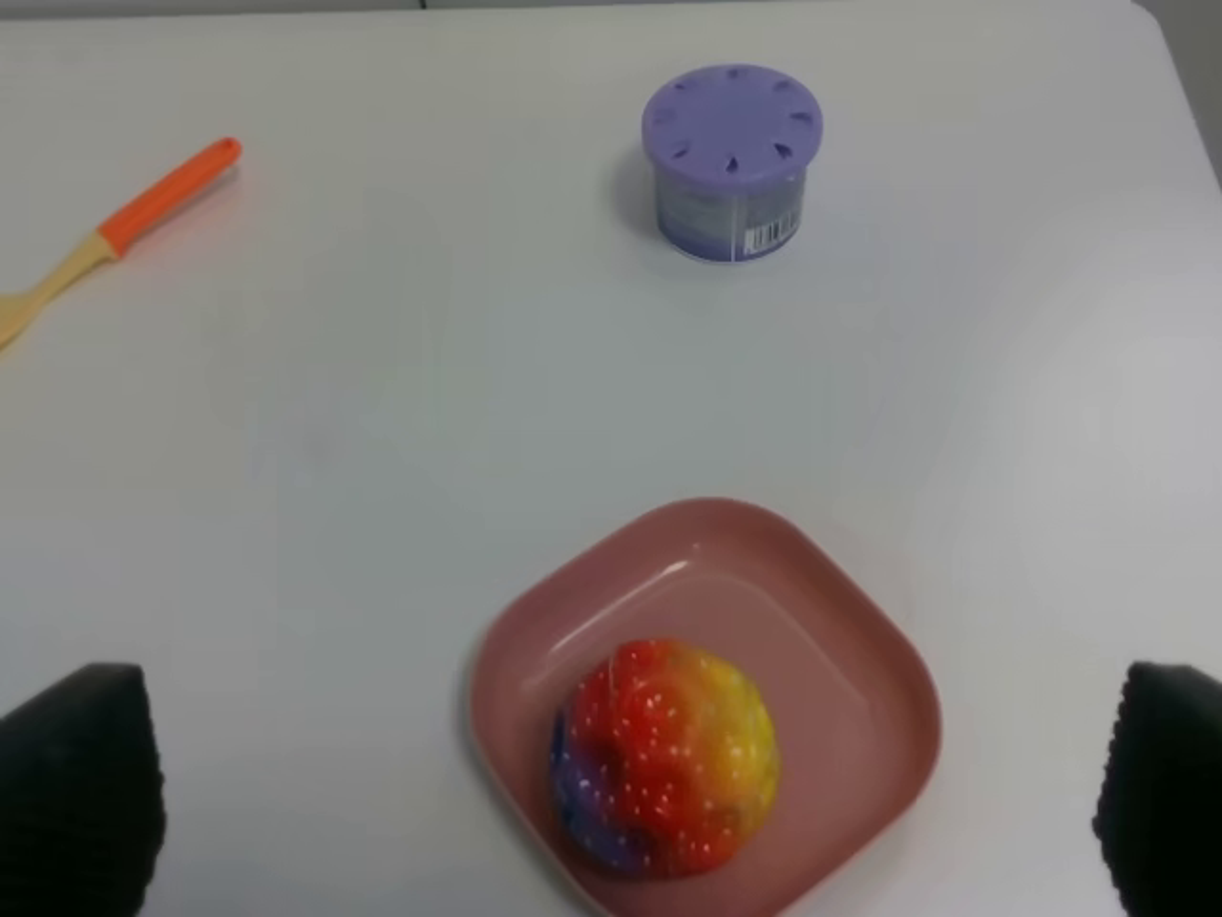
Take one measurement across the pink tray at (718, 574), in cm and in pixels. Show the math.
True size ≈ 13.4 cm
Edges: (540, 840), (859, 591)
Size in the image = sqrt((859 - 540)^2 + (840 - 591)^2) = 405 px
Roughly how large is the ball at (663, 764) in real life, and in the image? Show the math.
True size ≈ 6.5 cm
Edges: (663, 640), (663, 875)
Size in the image = 875 - 640 = 235 px
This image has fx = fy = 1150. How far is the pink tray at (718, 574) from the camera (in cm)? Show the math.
Depth = focal length * true size / size in the image = 1150 * 13.4 / 405 = 38.0 cm
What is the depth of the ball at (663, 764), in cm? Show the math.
Depth = focal length * true size / size in the image = 1150 * 6.5 / 235 = 31.8 cm
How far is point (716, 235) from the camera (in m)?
0.498
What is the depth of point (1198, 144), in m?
0.541
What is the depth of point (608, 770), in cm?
32.2
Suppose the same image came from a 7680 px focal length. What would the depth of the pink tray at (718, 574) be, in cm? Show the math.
Depth = focal length * true size / size in the image = 7680 * 13.4 / 405 = 254.1 cm
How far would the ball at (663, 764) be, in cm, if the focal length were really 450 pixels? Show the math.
Depth = focal length * true size / size in the image = 450 * 6.5 / 235 = 12.4 cm
